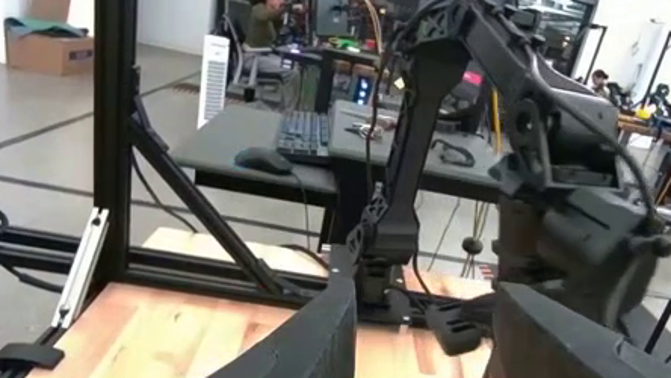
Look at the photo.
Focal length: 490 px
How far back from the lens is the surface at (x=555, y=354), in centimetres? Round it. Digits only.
7

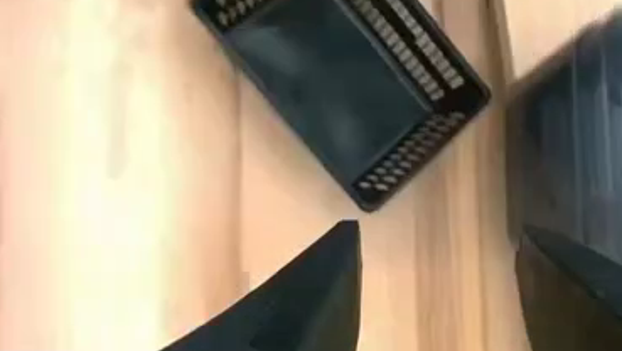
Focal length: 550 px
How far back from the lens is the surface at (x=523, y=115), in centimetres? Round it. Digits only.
32

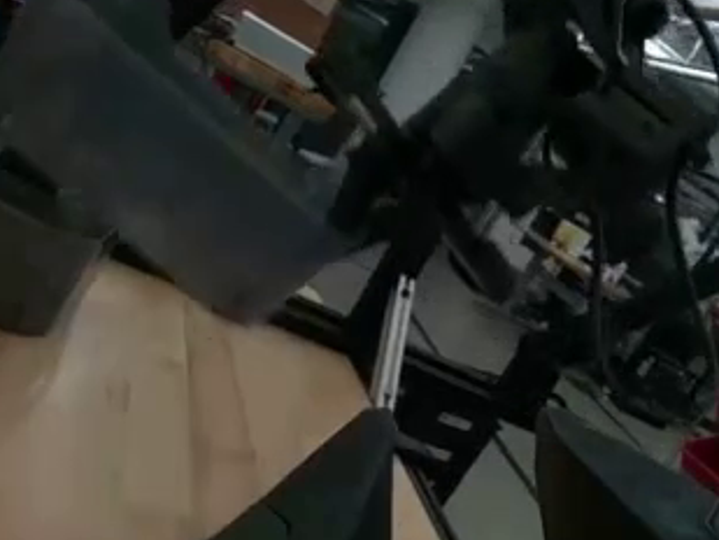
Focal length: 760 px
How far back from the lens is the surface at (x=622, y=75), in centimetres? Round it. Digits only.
43

